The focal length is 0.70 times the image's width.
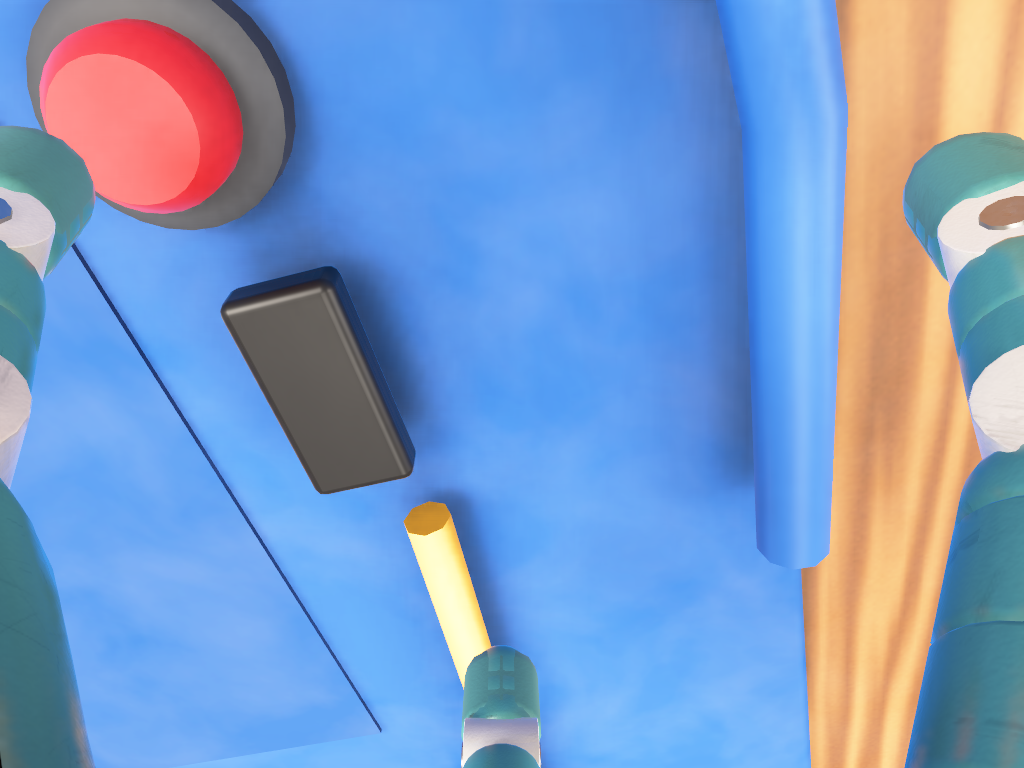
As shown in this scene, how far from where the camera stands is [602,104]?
16.0 centimetres

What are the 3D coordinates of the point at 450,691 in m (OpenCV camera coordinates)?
(-0.024, 0.119, 0.280)

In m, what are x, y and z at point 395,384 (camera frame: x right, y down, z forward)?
(-0.032, 0.000, 0.201)

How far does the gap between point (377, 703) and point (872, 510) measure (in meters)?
0.197

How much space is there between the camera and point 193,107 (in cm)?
13.6

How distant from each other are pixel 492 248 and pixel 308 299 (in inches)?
1.83

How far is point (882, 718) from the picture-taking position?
31.2 centimetres

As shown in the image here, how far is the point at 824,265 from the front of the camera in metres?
0.148

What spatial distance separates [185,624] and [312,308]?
15.2 centimetres

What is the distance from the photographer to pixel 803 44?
12.5cm

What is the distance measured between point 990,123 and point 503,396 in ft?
0.453

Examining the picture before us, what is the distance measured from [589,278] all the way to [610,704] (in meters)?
0.185

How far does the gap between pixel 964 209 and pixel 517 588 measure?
18.7cm

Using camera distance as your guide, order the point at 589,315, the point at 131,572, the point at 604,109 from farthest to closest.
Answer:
the point at 131,572 → the point at 589,315 → the point at 604,109

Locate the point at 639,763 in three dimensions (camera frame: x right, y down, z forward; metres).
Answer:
(0.055, 0.163, 0.310)

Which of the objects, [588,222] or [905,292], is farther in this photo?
[905,292]

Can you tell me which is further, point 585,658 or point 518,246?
point 585,658

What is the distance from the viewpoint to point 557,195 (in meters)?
0.172

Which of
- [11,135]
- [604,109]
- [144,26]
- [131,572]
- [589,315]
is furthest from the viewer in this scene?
[131,572]

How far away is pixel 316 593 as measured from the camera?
24.8cm

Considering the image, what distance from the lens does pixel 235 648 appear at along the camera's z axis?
0.261m

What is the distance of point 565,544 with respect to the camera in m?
0.236

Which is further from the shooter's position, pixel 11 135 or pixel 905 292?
pixel 905 292
